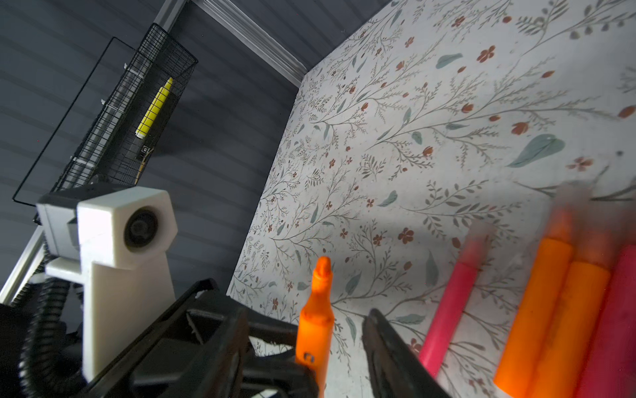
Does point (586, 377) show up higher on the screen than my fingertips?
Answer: no
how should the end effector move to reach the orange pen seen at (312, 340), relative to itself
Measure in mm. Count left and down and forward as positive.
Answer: (-4, +4, -5)
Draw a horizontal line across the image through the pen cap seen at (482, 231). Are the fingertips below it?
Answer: yes
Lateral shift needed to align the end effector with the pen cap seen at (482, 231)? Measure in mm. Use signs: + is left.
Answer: -142
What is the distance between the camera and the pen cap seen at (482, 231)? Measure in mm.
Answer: 176
